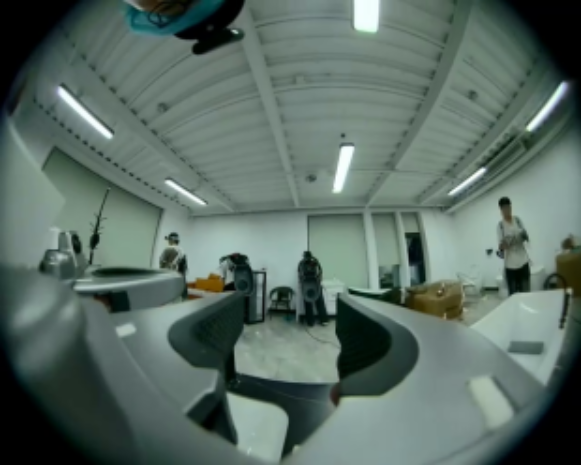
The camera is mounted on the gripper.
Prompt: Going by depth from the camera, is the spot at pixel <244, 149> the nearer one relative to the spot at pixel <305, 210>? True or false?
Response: True.

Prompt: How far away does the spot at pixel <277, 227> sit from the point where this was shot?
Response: 3.89 m.

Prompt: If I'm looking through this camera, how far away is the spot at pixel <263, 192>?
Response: 3.40 m.

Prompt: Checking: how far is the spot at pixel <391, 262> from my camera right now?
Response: 3.22 m.

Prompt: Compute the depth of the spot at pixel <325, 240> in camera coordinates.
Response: 3.68 m.

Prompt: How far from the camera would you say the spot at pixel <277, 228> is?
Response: 3.89 m.

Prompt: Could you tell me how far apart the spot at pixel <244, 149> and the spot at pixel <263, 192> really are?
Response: 1.44 m.

